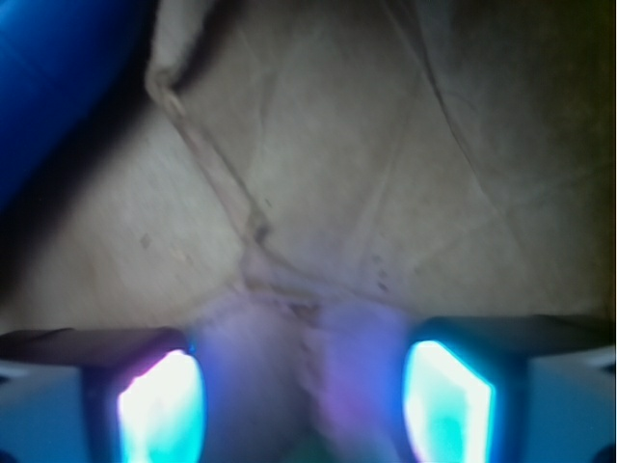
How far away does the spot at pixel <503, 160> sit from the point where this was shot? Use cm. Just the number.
6.7
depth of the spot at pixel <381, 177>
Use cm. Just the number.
6.7
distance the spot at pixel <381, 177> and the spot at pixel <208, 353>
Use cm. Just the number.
5.0
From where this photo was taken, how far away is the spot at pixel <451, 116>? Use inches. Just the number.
2.7
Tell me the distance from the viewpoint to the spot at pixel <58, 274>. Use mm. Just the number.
60
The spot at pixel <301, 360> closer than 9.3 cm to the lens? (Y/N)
Y
